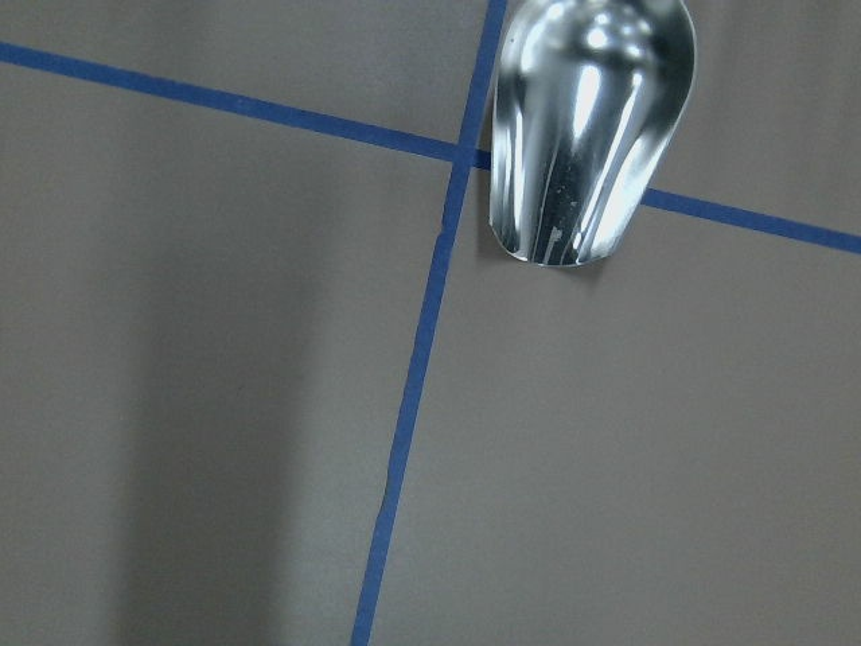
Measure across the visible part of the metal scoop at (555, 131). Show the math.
Physical size ≈ 9.0 cm
Edge pixels: (492, 130), (671, 135)
Size in the image = √((671 − 492)² + (135 − 130)²) = 179 px
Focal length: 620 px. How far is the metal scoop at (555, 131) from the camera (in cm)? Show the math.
Distance = focal length × physical size ÷ size in the image = 620 × 9.0 ÷ 179 = 31.2 cm
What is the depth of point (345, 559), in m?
0.346
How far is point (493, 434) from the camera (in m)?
0.347
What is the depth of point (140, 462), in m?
0.337
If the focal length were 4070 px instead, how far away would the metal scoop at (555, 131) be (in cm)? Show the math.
Distance = focal length × physical size ÷ size in the image = 4070 × 9.0 ÷ 179 = 204.6 cm
